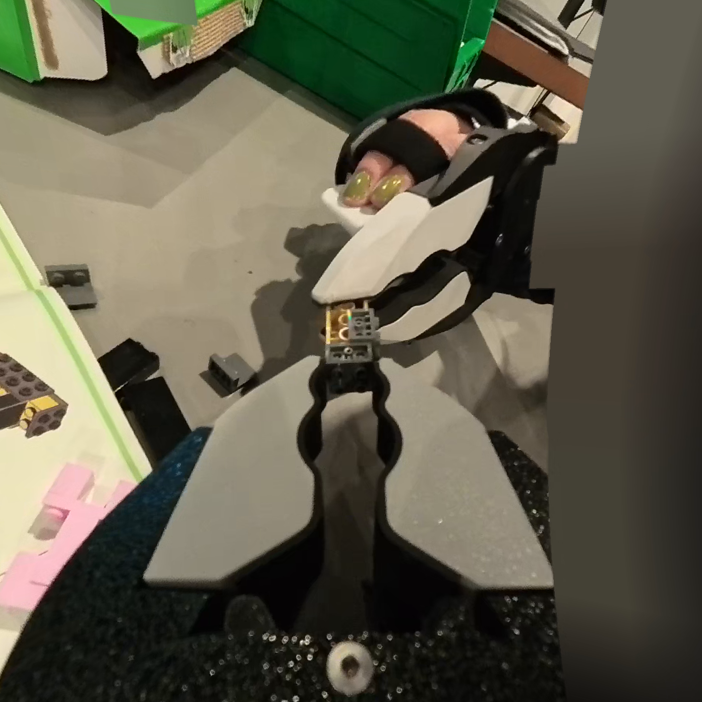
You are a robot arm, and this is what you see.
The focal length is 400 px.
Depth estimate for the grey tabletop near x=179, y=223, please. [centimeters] approximately 23.9 cm
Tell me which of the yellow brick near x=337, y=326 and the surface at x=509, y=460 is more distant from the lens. the yellow brick near x=337, y=326
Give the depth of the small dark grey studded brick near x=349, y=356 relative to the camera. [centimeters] approximately 13.6 cm
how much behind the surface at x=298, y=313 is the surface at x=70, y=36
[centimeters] approximately 3.6 cm
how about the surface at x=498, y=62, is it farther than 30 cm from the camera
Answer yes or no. yes
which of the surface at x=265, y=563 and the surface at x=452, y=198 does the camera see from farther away the surface at x=452, y=198
